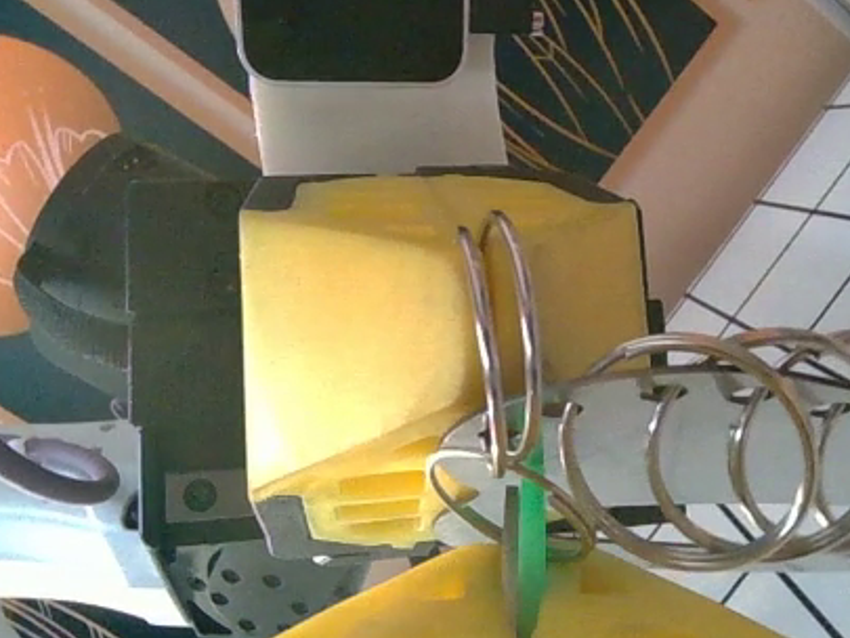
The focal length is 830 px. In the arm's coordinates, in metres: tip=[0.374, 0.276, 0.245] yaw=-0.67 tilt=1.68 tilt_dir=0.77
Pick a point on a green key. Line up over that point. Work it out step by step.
Green key: at (521, 540)
Where the gripper would land: below the image
Gap right in the image ≈ 0.010 m
Gap up in the image ≈ -0.011 m (measured in the arm's xy plane; from this camera angle, the point appears above the landing spot)
Image right, in the arm's axes = (cos(yaw), sin(yaw)) = (cos(-0.67), sin(-0.67)) = (0.784, -0.621)
Image up, in the arm's axes = (-sin(yaw), cos(yaw)) = (0.621, 0.784)
Move = gap right × image right + gap up × image up = 0.010 × (0.784, -0.621) + (-0.011) × (0.621, 0.784) = (0.001, -0.015) m
New position = tip + move = (0.374, 0.276) + (0.001, -0.015) = (0.375, 0.261) m
Length of the move = √(0.001² + (-0.015)²) = 0.015 m
Already lined up (within 0.02 m)? 0.015 < 0.02, so yes
